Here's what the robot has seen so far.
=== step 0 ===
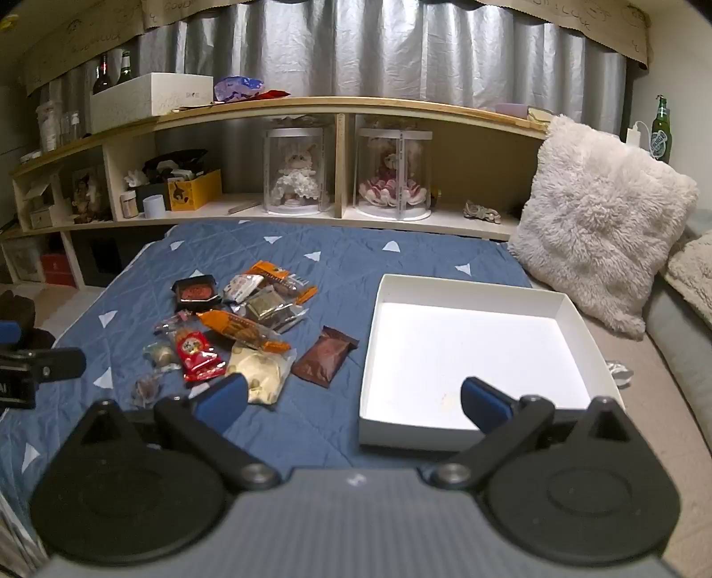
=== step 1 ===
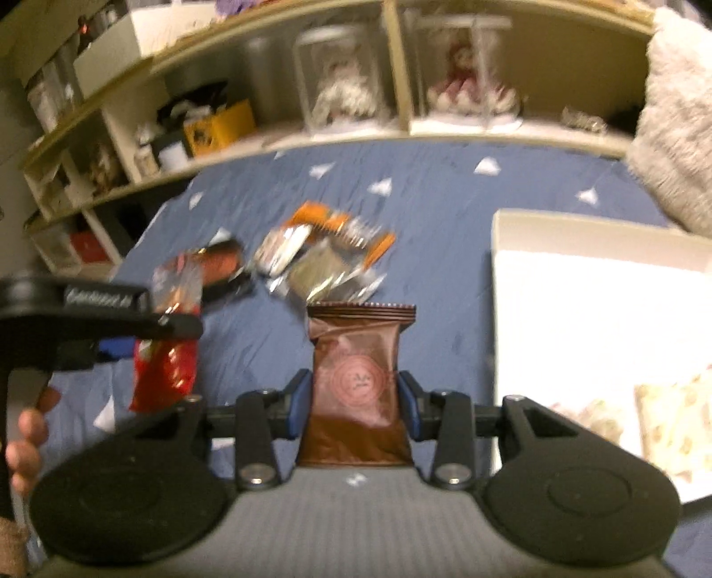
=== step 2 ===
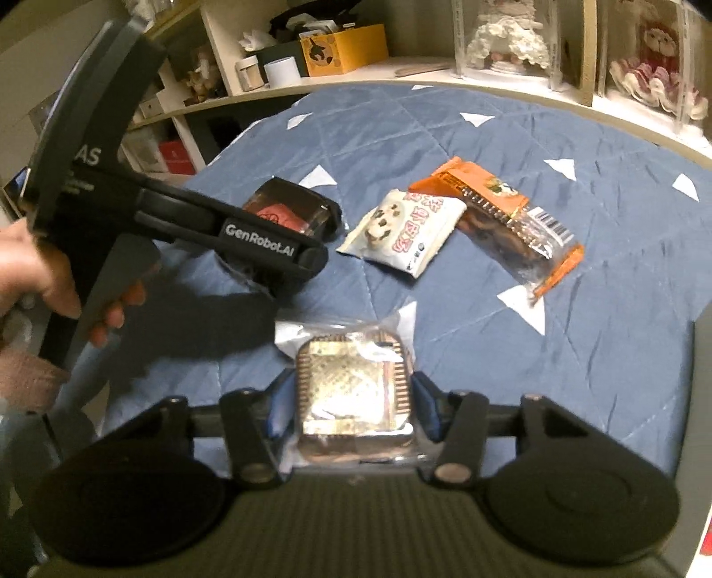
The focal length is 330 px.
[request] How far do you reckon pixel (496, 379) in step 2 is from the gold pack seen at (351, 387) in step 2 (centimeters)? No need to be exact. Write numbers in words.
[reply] nine centimetres
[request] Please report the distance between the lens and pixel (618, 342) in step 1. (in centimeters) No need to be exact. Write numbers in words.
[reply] twenty-three centimetres
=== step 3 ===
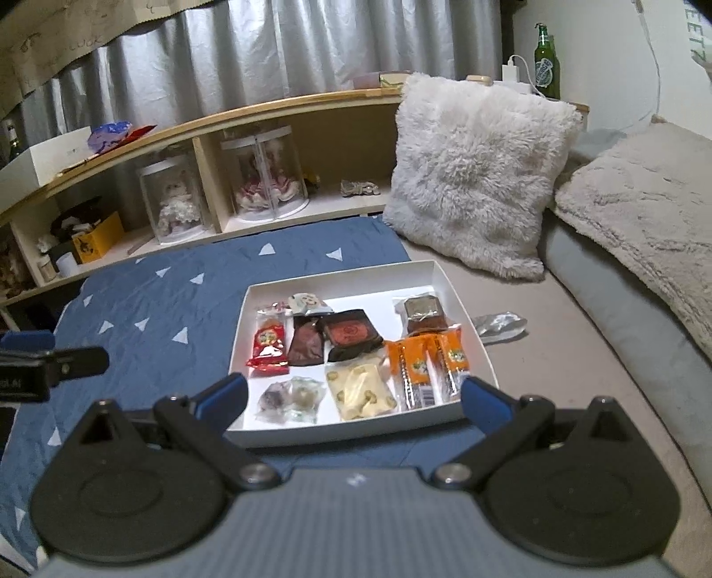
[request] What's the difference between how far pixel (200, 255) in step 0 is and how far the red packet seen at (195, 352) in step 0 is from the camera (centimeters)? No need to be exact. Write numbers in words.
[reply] twenty-three centimetres
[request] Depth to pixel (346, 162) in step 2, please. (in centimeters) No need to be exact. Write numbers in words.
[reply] twenty-nine centimetres
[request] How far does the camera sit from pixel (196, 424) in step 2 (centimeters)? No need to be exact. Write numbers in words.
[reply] eight centimetres
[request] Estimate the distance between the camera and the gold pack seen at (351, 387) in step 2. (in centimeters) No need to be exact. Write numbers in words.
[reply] thirteen centimetres
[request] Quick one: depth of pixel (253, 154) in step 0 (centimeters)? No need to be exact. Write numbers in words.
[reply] ninety-seven centimetres
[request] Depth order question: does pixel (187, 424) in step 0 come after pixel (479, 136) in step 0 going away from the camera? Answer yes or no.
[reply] no
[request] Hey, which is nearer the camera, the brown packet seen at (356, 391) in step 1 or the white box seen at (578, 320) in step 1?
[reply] the brown packet
